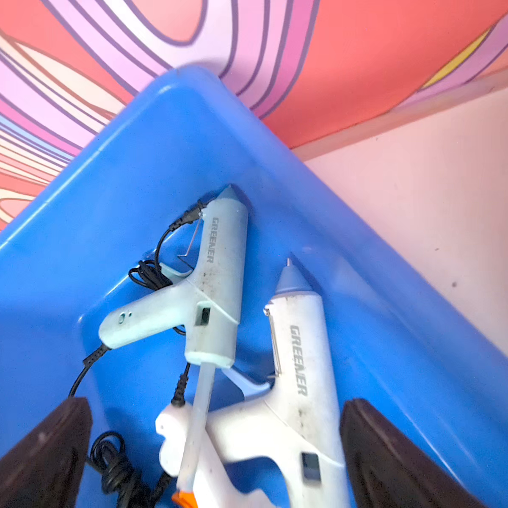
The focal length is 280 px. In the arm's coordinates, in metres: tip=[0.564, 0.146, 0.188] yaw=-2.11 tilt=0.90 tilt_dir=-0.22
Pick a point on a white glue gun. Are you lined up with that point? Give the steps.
White glue gun: pixel (283, 426)
Spot straight below the gripper: (286, 394)
Gap right in the image: about -0.004 m
Gap up in the image: about -0.019 m
Image right, in the arm's axes = (cos(yaw), sin(yaw)) = (cos(-2.11), sin(-2.11)) = (-0.513, -0.858)
Image up, in the arm's axes = (-sin(yaw), cos(yaw)) = (0.858, -0.513)
Move = gap right * image right + gap up * image up = -0.004 * (-0.513, -0.858) + (-0.019) * (0.858, -0.513) = (-0.014, 0.013) m
Goal = tip + move = (0.564, 0.146) + (-0.014, 0.013) = (0.550, 0.159) m
Distance to move = sqrt((-0.014)^2 + 0.013^2) = 0.019 m
Lined up (within 0.02 m)? 0.019 < 0.02, so yes
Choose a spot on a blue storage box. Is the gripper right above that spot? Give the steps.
Blue storage box: pixel (29, 300)
Spot straight below the gripper: (286, 394)
Gap right in the image: about -0.255 m
Gap up in the image: about 0.077 m
Image right, in the arm's axes = (cos(yaw), sin(yaw)) = (cos(-2.11), sin(-2.11)) = (-0.513, -0.858)
Image up, in the arm's axes = (-sin(yaw), cos(yaw)) = (0.858, -0.513)
Move = gap right * image right + gap up * image up = -0.255 * (-0.513, -0.858) + 0.077 * (0.858, -0.513) = (0.197, 0.179) m
Goal = tip + move = (0.564, 0.146) + (0.197, 0.179) = (0.761, 0.325) m
Distance to move = sqrt(0.197^2 + 0.179^2) = 0.266 m
Lined up (within 0.02 m)? 0.266 >= 0.02, so no
